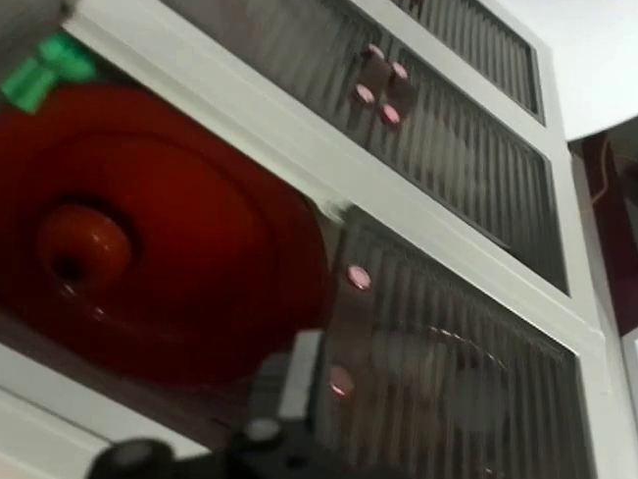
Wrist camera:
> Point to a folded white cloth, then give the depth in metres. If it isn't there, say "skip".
skip
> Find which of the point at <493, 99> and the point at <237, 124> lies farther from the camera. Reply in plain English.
The point at <493, 99> is more distant.
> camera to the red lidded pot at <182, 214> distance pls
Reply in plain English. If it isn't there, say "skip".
Maybe 0.485 meters.
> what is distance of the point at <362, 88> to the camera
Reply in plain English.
0.550 meters or so.
